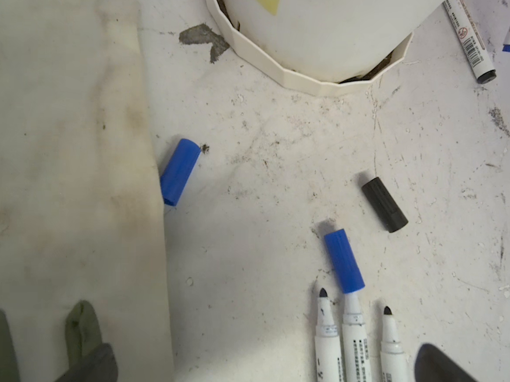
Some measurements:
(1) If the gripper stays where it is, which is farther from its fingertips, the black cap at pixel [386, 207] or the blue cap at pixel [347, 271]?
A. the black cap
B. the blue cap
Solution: A. the black cap
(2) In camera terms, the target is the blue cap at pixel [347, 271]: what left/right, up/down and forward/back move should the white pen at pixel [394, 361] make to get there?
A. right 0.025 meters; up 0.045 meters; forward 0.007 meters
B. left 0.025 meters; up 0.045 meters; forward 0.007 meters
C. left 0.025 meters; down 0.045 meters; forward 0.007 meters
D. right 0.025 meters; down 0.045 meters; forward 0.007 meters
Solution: B. left 0.025 meters; up 0.045 meters; forward 0.007 meters
